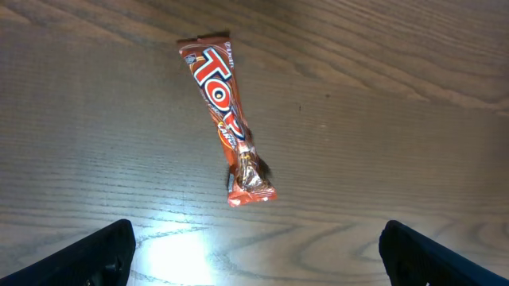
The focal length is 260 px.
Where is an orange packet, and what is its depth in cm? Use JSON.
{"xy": [205, 51], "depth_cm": 23.5}
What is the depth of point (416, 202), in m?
0.378
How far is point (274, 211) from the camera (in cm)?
31.0
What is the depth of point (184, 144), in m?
0.265
